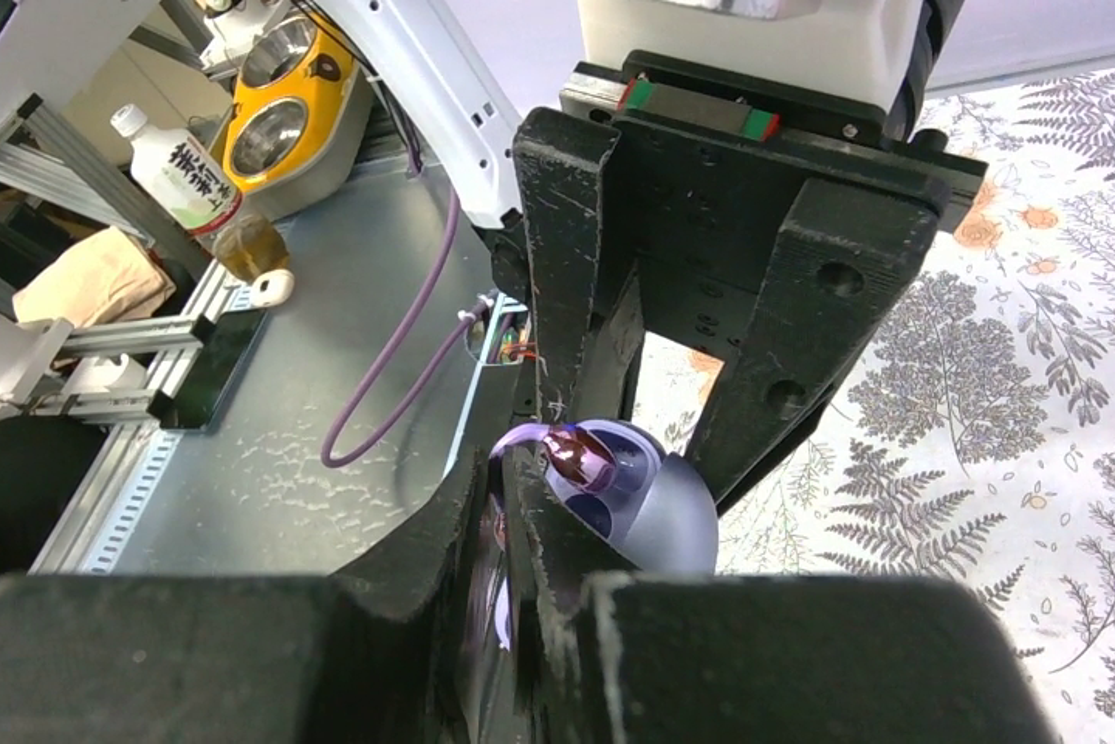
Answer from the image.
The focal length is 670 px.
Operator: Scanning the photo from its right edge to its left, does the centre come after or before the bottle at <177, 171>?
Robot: before
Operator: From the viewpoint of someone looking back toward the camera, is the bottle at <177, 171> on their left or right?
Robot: right
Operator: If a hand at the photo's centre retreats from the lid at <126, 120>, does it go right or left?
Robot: right
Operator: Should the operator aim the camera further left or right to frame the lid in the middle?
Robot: left
